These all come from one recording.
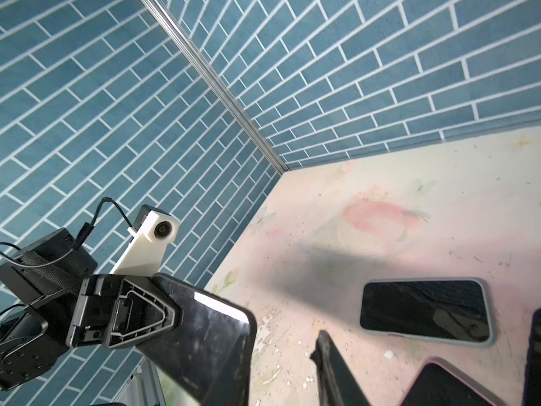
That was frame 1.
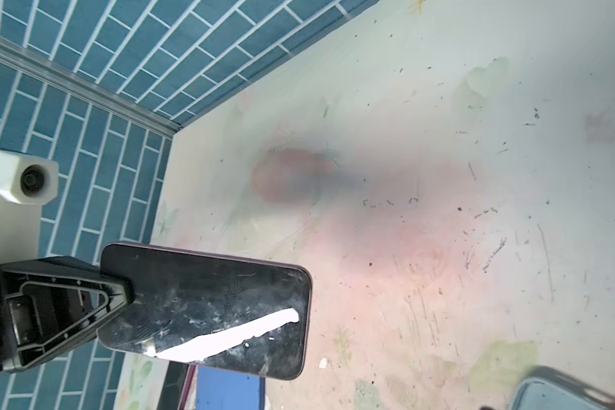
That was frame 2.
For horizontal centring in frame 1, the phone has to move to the left.
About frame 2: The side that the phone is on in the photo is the left.
